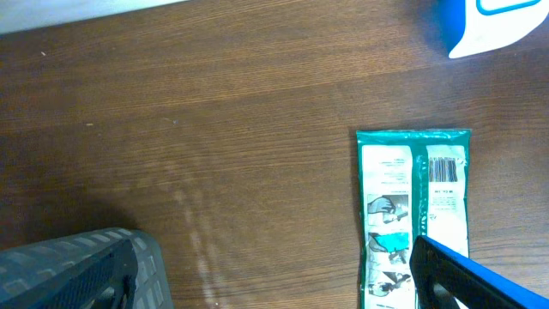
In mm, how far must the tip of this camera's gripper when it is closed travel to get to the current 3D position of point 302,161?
284

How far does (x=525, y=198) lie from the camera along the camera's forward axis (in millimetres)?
353

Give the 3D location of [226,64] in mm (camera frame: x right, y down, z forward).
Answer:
(-70, -126, 388)

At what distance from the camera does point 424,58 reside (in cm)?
36.9

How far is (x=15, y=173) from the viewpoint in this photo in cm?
40.5

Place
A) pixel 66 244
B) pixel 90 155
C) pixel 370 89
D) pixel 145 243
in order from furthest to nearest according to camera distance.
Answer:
pixel 90 155 > pixel 370 89 > pixel 145 243 > pixel 66 244

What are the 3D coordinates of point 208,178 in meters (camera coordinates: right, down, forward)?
(-0.092, 0.033, 0.384)

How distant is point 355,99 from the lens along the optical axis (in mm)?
373

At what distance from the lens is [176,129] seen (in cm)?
39.0

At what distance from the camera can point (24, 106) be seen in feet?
1.338

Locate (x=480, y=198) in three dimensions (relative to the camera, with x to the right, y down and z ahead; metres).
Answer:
(0.265, 0.056, 0.357)

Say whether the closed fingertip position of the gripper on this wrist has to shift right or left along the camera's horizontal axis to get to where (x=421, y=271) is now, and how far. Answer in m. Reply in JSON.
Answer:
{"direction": "right", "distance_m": 0.048}

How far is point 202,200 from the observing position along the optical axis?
383mm

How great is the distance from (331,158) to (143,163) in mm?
261

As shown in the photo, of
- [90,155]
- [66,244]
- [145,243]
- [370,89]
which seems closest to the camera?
[66,244]

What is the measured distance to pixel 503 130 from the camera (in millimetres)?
358

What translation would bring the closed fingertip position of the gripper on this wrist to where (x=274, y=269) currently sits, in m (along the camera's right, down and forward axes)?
(0.000, 0.120, 0.277)

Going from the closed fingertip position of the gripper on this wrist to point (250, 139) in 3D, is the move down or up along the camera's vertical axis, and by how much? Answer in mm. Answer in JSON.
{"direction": "up", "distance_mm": 55}

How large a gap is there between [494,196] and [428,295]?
358mm

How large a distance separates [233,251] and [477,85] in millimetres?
391

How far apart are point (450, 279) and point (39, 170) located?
51.2cm

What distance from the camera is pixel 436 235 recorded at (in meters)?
0.346

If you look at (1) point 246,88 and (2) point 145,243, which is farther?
(1) point 246,88

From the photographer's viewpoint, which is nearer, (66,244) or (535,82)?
(66,244)

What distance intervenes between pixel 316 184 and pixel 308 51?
7.14 inches

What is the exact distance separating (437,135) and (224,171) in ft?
0.927

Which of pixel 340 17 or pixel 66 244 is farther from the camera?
pixel 340 17
